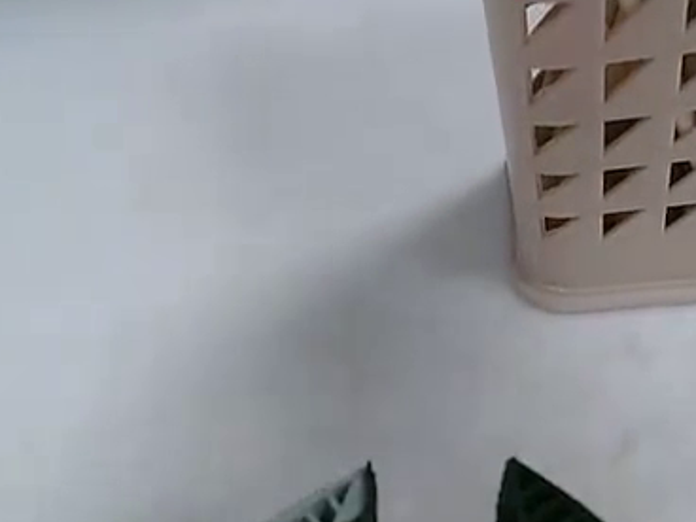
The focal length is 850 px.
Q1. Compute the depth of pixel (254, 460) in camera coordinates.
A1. The camera is 231 mm from pixel (254, 460).

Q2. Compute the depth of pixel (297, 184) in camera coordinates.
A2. The camera is 292 mm from pixel (297, 184).

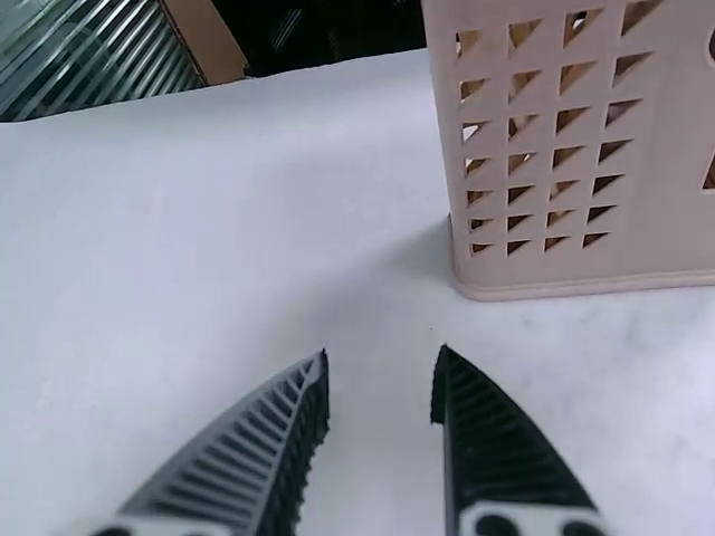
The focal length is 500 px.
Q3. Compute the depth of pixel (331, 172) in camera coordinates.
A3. The camera is 327 mm from pixel (331, 172).

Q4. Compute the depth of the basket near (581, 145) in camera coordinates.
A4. The camera is 175 mm from the basket near (581, 145).

